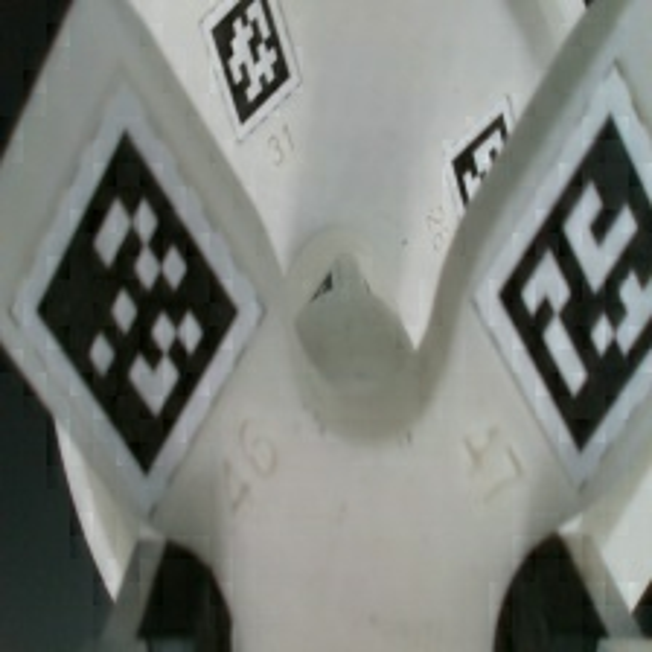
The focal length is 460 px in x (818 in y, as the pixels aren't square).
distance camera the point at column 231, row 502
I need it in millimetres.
60mm.
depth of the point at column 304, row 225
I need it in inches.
5.5in.
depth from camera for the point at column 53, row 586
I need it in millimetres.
187mm.
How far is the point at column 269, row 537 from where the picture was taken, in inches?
2.4in.
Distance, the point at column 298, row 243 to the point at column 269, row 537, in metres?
0.085m.
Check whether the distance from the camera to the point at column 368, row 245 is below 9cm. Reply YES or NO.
NO.
